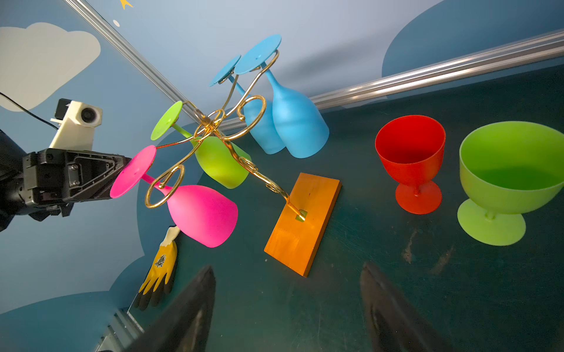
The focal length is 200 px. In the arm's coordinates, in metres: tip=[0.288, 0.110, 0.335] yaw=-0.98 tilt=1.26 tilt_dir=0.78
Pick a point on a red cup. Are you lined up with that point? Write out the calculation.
Red cup: at (412, 137)
Going straight down, the gripper lands at: (392, 336)
Offset right in the image ≈ 0.127 m
Offset up in the image ≈ 0.220 m
Image right, in the arm's axes = (cos(yaw), sin(yaw)) = (cos(-0.98), sin(-0.98)) = (0.557, -0.830)
Image up, in the arm's axes = (-sin(yaw), cos(yaw)) = (0.830, 0.557)
Move = offset right × image right + offset up × image up = 0.127 × (0.557, -0.830) + 0.220 × (0.830, 0.557) = (0.253, 0.017) m
Target = tip + move = (0.288, 0.110) + (0.253, 0.017) = (0.541, 0.127) m
Length of the move = √(0.253² + 0.017²) = 0.254 m
Lined up (within 0.02 m)? 0.254 ≥ 0.02, so no
